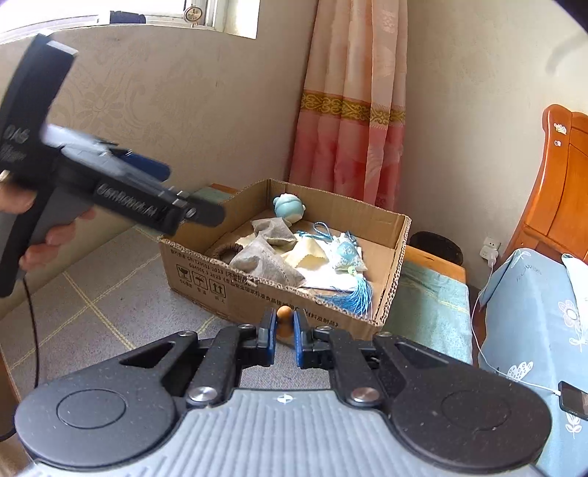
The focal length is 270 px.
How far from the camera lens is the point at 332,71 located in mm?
694

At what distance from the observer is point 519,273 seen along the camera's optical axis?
2.279 ft

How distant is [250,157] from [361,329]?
609 millimetres

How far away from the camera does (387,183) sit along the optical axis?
92.1 cm

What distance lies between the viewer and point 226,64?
0.483 m

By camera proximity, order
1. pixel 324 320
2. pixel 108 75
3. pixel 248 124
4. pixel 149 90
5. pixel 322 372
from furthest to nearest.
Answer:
pixel 248 124
pixel 149 90
pixel 108 75
pixel 322 372
pixel 324 320

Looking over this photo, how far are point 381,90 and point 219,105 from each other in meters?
0.493

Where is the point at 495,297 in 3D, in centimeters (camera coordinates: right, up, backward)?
(81.7, -17.6, -82.0)

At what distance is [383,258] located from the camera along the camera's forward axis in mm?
402

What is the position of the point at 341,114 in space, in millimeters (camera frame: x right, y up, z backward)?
(172, 422, -752)

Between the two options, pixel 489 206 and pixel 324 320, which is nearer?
pixel 324 320

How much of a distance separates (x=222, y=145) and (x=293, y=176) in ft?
1.169

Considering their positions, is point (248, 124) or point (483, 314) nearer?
point (248, 124)

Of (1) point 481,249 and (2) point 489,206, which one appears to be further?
(1) point 481,249

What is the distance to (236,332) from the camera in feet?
0.310

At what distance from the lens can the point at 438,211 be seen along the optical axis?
1.089m

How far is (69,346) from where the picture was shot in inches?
9.19

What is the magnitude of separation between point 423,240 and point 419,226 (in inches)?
3.26

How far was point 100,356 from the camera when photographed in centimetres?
23.4

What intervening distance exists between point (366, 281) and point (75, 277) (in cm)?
41.7

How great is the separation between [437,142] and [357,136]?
18.54 inches

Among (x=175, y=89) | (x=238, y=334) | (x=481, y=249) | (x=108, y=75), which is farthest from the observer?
(x=481, y=249)

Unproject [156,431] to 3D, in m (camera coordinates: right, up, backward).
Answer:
(-0.025, -0.035, -0.041)
